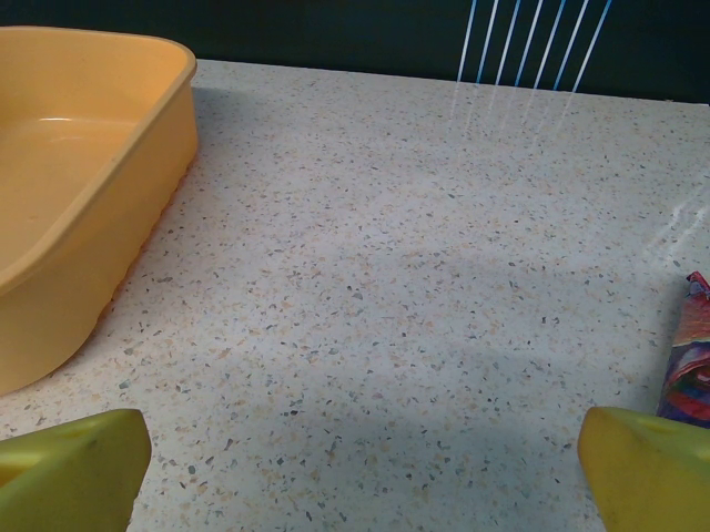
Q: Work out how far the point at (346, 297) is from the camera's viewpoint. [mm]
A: 223 millimeters
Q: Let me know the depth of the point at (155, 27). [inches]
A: 16.4 inches
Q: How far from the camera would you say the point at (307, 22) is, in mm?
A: 399 millimeters
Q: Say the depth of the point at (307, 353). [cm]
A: 19.9 centimeters
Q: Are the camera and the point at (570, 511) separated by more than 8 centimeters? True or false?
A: true
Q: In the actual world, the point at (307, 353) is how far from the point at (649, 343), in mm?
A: 165 millimeters
